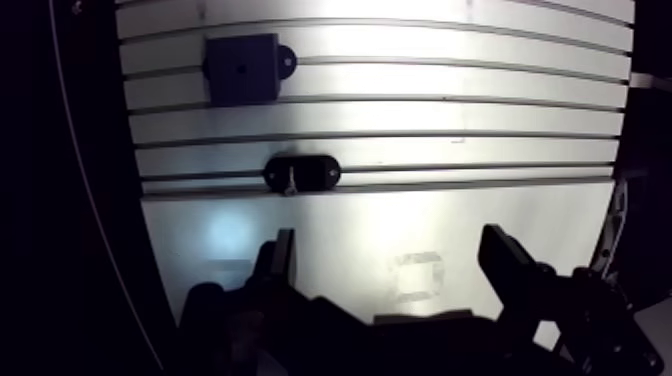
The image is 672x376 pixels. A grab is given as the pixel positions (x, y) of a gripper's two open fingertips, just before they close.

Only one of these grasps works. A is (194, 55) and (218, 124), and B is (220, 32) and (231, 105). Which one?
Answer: B

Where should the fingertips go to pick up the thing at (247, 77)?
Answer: [[248, 105], [253, 30]]

